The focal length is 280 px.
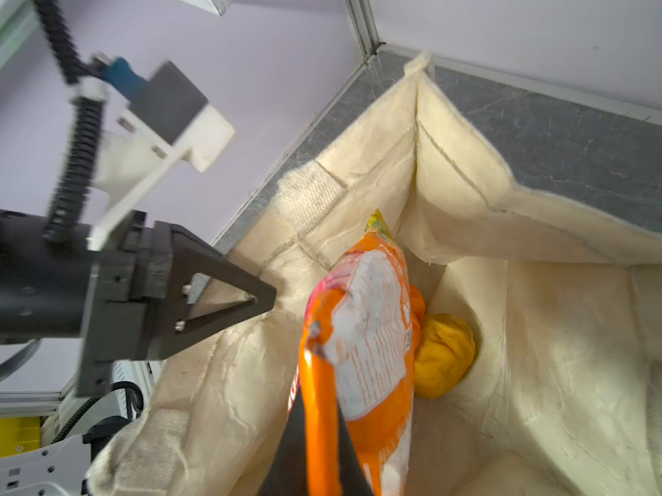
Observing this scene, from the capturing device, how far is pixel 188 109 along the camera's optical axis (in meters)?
0.136

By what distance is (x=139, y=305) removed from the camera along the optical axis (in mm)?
121

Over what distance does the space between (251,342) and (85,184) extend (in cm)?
13.3

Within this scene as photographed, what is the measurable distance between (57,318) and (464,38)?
1.994 feet

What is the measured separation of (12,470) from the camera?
0.262 meters

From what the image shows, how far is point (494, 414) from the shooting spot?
0.862 feet

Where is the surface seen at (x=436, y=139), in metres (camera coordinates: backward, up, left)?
(-0.155, 0.055, -0.056)

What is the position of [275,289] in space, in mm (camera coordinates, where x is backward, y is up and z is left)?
(-202, -28, 40)

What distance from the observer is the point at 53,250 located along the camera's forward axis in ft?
0.393

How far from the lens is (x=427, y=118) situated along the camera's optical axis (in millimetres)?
152

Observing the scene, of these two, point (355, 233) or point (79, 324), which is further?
point (355, 233)

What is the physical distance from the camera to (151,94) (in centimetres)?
12.8

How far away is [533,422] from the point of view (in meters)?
0.229

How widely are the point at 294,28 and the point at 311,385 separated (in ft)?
2.043

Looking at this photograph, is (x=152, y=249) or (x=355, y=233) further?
(x=355, y=233)

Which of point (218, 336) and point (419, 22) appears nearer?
point (218, 336)

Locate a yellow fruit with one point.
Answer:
(443, 352)

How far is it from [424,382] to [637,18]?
16.93 inches
